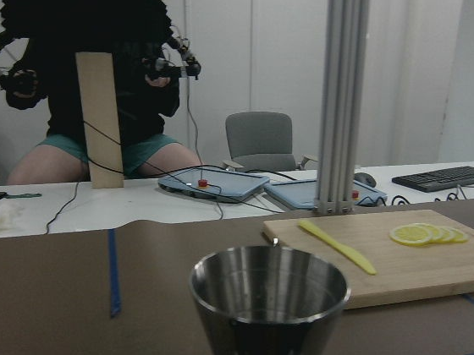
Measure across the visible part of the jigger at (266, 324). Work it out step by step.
Real size ~ 3.7 cm
Edges: (203, 324), (333, 324)
Size in the image = 333 - 203 = 130 px
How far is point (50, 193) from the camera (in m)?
1.16
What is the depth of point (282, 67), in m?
2.63
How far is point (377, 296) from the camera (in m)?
0.44
